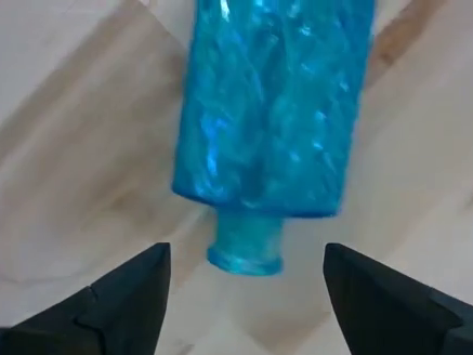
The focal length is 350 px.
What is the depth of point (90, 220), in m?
0.155
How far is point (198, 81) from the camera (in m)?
0.115
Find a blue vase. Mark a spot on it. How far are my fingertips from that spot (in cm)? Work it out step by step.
Where the fingertips would meet: pixel (253, 259), depth ≈ 11.0 cm
Blue vase: pixel (279, 49), depth ≈ 10.9 cm
Forward = object depth - fingertip depth = 10.9 - 11.0 = -0.1 cm
Right of the fingertips ≈ 0.8 cm
Down from the fingertips ≈ -6.5 cm
Total distance = √(forward² + right² + down²) = √((-0.1)² + 0.8² + (-6.5)²) = 6.5 cm
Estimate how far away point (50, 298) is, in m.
0.157
